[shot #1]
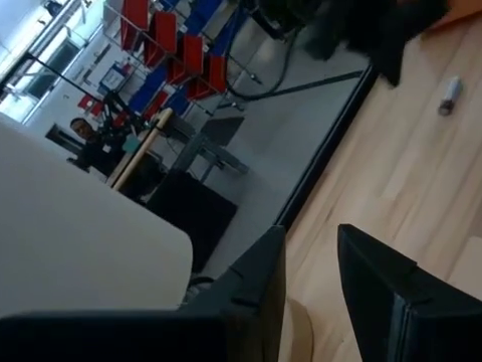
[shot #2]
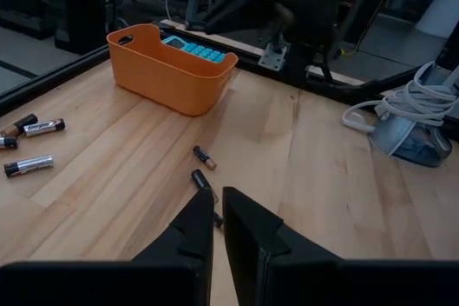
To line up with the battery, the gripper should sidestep left.
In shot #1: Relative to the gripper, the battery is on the right.
